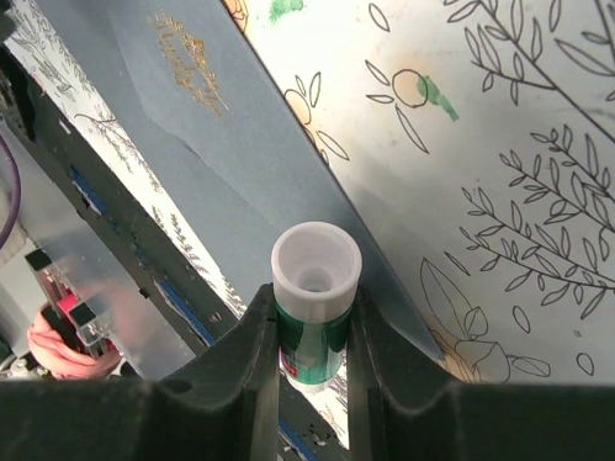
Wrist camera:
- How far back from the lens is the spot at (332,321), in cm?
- Approximately 11.3 centimeters.
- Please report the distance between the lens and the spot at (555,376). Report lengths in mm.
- Approximately 110 millimeters.
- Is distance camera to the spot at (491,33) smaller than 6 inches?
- Yes.
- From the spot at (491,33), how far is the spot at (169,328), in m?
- Approximately 0.348 meters.
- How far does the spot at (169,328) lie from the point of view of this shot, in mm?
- Approximately 379 millimeters.
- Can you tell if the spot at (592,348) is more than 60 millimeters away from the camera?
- Yes.
